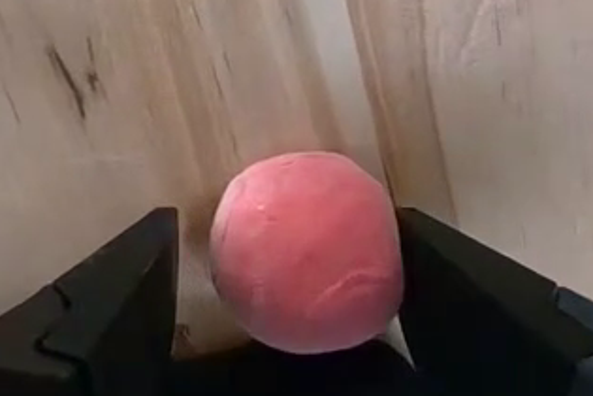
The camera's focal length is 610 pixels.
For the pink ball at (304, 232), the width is 3.1 centimetres.
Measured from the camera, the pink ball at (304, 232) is 9.5 centimetres away.
